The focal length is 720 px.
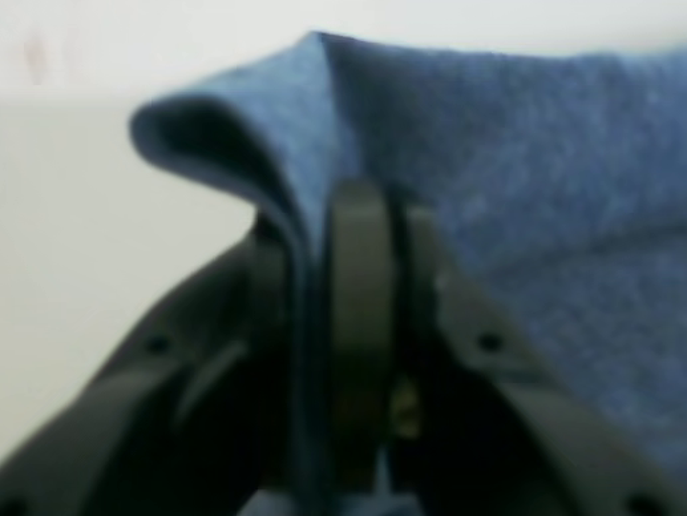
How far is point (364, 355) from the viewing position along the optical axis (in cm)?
9.3

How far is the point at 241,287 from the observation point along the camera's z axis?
9.8 cm

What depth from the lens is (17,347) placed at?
0.731 feet

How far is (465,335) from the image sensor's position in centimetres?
8.8

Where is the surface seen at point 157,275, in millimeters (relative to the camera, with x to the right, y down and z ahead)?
(-56, 6, 218)

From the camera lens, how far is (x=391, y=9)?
0.211 m

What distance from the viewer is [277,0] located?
21.6cm

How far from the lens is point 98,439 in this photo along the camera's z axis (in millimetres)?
70

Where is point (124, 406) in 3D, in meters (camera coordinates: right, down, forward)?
(-0.023, 0.015, 0.074)

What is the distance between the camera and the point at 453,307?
0.093 m

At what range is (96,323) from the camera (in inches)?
8.66

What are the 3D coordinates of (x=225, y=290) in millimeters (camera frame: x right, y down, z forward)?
(-16, 4, 98)
